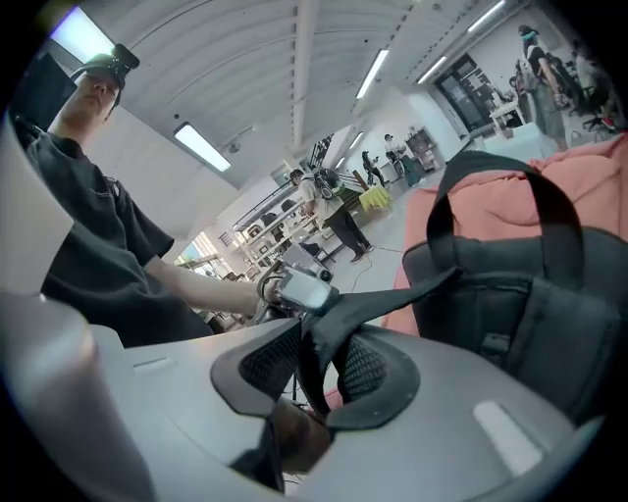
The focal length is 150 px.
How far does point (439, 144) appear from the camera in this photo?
300.5cm

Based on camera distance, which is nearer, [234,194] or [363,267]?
[363,267]

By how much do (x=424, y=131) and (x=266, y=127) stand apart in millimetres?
4315

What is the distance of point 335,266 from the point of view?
2.91 metres

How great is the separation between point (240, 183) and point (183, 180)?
5.517 feet

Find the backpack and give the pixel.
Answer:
(520, 315)

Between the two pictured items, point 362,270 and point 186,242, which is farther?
point 186,242

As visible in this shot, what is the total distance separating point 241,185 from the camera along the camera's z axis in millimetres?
3501

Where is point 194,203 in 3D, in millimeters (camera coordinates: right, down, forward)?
(-2656, -958, 2662)

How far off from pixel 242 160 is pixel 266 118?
3.410 feet

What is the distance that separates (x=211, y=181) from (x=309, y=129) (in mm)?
2653

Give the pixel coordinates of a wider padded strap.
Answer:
(392,293)

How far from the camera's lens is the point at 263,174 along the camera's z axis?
3480 millimetres

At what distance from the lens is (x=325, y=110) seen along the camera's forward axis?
2748 mm

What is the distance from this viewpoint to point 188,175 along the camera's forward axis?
1.91 m

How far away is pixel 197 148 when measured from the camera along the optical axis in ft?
4.33

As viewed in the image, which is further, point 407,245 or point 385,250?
point 385,250

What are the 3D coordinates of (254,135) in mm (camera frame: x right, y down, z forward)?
(-1148, -2100, 2294)

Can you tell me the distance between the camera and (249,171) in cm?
328.3
